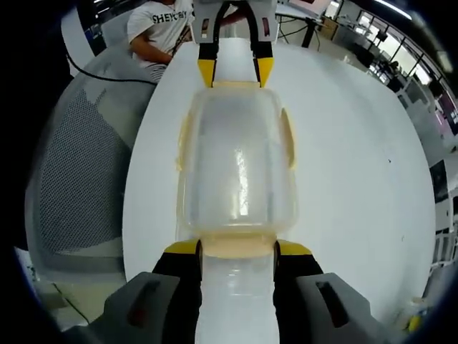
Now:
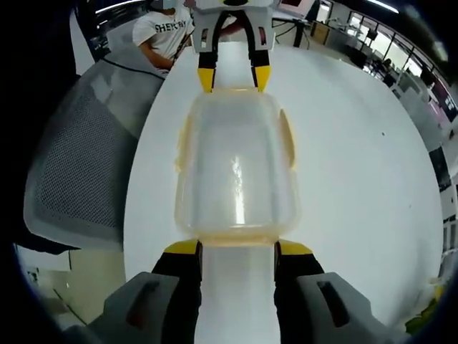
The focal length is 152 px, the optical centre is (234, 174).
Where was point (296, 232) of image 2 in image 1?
hidden
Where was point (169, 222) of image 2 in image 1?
hidden
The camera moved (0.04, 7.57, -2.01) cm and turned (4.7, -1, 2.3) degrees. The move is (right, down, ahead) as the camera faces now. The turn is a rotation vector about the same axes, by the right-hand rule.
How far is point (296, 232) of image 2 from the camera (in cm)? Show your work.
In image 1: hidden, so can't triangulate
Depth ≈ 17.8 cm
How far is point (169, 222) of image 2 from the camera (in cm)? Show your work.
In image 1: hidden, so can't triangulate
Depth ≈ 18.4 cm
